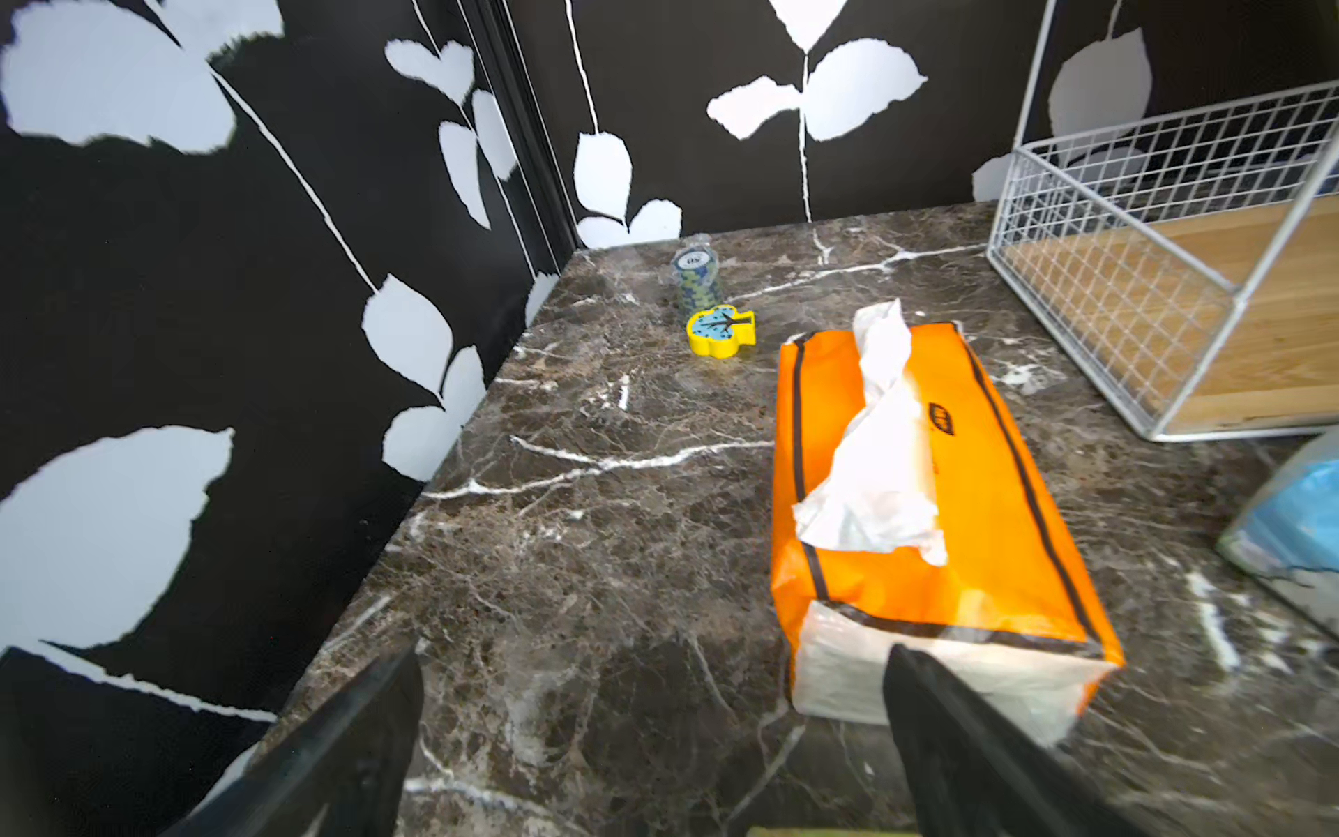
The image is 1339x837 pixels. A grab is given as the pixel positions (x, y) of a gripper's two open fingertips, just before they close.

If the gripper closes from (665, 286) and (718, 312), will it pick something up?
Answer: Yes

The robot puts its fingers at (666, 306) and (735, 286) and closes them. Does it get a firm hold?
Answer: Yes

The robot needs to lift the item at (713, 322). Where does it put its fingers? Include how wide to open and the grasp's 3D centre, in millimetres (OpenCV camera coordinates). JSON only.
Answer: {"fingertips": [[661, 316], [744, 283]], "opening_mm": 77, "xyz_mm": [39, -84, 397]}

